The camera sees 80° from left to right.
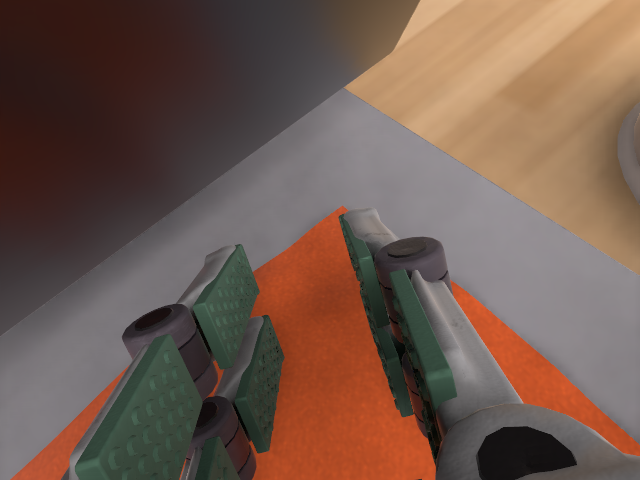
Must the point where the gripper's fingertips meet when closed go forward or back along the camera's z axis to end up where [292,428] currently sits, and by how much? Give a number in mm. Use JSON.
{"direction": "forward", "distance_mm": 29}

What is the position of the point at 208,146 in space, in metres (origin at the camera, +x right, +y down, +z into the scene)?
(-0.039, -0.032, 0.132)

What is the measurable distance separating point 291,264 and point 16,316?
11.3 centimetres

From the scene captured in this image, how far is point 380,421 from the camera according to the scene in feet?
0.493

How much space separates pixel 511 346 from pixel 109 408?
0.145 meters

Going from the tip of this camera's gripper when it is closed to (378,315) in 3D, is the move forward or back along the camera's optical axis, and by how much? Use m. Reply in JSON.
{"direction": "back", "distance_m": 0.031}

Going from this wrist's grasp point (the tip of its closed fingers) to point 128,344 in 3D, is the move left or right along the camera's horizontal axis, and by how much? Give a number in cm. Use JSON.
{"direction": "left", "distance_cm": 3.9}

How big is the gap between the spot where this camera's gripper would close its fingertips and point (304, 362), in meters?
0.051

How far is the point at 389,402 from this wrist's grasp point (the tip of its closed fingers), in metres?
0.057

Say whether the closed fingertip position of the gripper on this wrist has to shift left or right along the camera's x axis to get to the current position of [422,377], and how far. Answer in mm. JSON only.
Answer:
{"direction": "right", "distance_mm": 18}

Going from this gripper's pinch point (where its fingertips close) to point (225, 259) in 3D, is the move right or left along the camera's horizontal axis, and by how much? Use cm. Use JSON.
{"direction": "left", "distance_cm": 2.7}

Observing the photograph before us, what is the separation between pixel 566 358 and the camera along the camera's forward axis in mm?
149

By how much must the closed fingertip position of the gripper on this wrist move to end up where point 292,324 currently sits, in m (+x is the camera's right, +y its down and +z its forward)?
(-0.009, 0.015, 0.051)

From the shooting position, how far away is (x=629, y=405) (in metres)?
0.138

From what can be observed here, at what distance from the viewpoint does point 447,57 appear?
15.65 inches

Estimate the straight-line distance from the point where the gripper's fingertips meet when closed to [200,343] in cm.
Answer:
4.2

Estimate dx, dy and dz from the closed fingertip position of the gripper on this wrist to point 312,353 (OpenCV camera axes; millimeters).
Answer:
(0, 26, 42)

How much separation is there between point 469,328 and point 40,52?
0.081m

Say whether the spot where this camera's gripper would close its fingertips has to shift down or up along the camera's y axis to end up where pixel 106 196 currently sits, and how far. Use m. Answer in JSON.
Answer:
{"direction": "up", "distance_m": 0.037}

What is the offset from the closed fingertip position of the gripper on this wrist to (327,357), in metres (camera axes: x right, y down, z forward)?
(0.007, 0.027, 0.040)
